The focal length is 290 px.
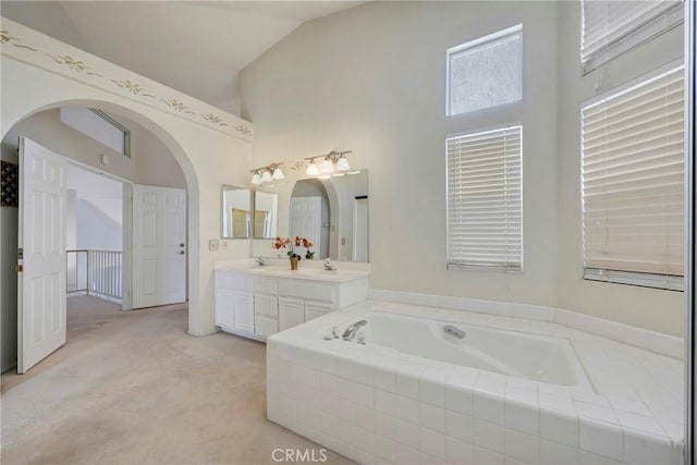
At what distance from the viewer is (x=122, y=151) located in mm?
4645

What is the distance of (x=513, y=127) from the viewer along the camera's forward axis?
90.7 inches

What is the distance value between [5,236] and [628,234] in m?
4.61

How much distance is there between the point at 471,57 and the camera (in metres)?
2.55

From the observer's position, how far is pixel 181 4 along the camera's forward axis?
10.1 feet

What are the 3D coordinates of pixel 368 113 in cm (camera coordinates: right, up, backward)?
(21, 122, -299)

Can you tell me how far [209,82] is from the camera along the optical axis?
4320 millimetres

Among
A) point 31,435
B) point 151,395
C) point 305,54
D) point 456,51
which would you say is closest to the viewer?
point 31,435

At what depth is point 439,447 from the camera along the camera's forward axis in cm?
129

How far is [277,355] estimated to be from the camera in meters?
1.77

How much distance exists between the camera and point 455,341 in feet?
7.22

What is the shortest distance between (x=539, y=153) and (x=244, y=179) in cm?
326

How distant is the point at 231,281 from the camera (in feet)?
10.9

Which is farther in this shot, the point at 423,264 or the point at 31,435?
the point at 423,264

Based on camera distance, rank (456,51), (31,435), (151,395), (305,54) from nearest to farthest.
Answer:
(31,435) → (151,395) → (456,51) → (305,54)

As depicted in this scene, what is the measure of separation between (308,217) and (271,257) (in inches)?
30.9

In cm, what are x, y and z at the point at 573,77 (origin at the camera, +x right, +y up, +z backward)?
(157, 108, -203)

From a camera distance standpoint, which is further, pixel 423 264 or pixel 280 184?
pixel 280 184

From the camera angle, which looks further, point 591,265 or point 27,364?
point 27,364

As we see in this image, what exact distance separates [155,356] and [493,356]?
117 inches

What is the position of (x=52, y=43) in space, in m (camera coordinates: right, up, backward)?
(-2.23, 1.43, -2.19)

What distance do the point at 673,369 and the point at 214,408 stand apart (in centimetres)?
258

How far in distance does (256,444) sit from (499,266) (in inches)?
83.0
